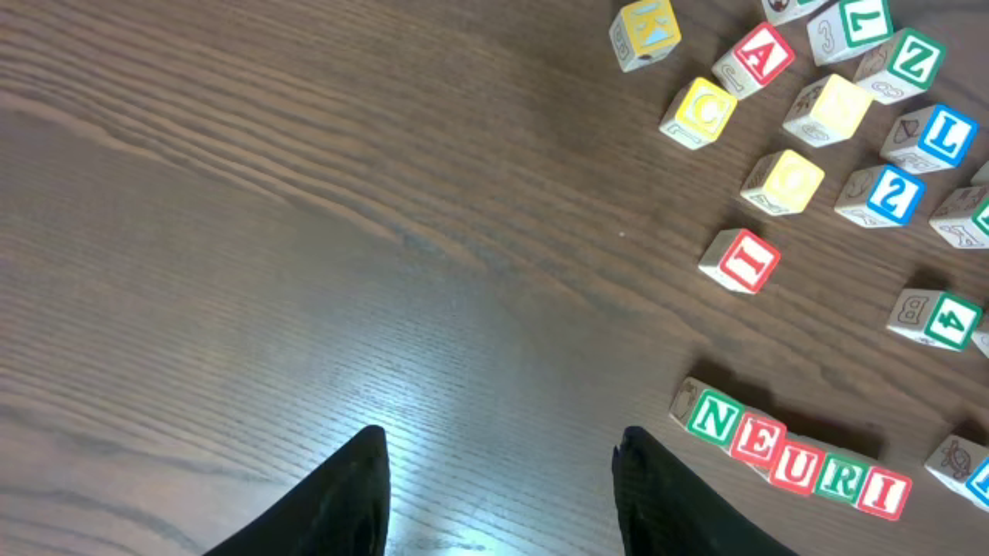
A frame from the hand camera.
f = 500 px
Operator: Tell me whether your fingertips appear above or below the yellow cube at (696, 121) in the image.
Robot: below
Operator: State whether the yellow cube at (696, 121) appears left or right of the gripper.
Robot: right
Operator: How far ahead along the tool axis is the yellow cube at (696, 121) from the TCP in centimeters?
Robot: 24.3 centimeters
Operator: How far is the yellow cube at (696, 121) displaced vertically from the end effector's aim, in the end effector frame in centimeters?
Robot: up: 2.5 centimeters
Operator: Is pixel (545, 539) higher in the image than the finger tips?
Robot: no
